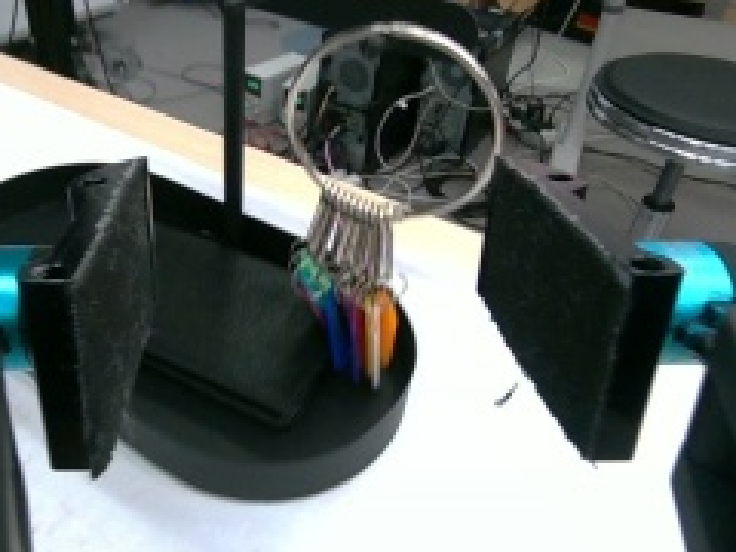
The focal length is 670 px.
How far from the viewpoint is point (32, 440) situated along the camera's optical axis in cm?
29.8

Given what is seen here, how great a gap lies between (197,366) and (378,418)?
0.092 metres

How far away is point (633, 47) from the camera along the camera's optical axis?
1670 millimetres

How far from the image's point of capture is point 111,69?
2.105m

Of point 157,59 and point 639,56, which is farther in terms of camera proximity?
point 157,59

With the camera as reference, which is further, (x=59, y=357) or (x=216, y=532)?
(x=216, y=532)

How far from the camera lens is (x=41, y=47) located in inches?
53.90

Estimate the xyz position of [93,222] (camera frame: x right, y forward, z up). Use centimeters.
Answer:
(-3.7, 8.5, 0.7)

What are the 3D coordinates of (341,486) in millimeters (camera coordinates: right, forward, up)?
(-13, 308, -95)

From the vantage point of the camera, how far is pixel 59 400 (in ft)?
0.248

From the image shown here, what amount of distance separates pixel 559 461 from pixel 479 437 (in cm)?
3.7

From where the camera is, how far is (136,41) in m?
2.322

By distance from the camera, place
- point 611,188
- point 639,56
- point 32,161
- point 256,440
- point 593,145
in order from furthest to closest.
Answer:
point 593,145
point 611,188
point 639,56
point 32,161
point 256,440

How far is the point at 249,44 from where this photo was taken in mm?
2366

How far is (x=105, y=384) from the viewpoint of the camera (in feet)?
0.275

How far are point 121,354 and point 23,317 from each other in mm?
18

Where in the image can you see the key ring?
[397, 108]

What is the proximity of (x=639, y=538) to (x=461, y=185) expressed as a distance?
1.510m
